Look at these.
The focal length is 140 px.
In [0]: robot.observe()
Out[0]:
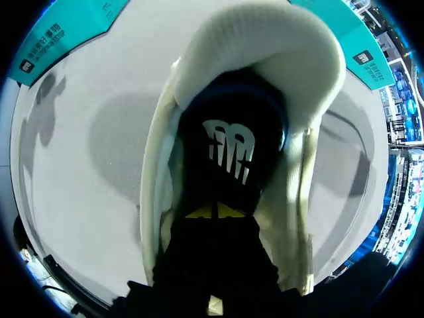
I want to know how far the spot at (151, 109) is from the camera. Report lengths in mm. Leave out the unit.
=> 128
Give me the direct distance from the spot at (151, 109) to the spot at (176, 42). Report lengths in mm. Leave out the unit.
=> 95
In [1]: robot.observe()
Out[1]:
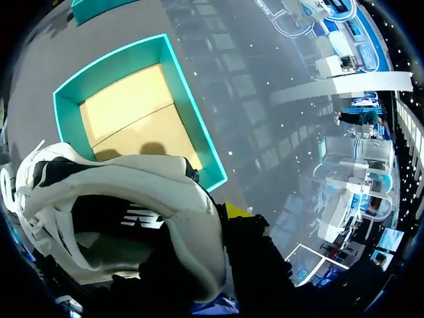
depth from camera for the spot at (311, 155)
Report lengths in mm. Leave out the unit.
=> 688
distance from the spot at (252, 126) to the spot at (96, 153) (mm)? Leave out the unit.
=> 521
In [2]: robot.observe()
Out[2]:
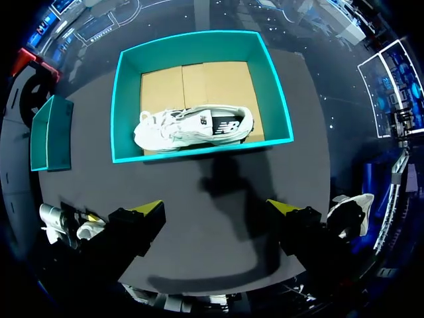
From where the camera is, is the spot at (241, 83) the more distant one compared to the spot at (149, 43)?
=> Yes
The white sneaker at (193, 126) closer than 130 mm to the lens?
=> No
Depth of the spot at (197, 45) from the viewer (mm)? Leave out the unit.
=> 298
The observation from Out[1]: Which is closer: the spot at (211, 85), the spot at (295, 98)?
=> spot at (211, 85)
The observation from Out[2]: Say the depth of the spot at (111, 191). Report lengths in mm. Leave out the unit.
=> 366
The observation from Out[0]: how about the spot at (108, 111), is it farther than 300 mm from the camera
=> No
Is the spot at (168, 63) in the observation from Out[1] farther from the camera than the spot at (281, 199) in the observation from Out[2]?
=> No
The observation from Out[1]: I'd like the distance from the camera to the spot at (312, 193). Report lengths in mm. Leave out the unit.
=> 759
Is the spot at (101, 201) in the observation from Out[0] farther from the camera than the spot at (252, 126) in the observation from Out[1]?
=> No
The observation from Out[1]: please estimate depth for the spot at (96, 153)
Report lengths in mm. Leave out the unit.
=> 295
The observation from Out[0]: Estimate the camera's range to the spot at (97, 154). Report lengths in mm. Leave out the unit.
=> 118
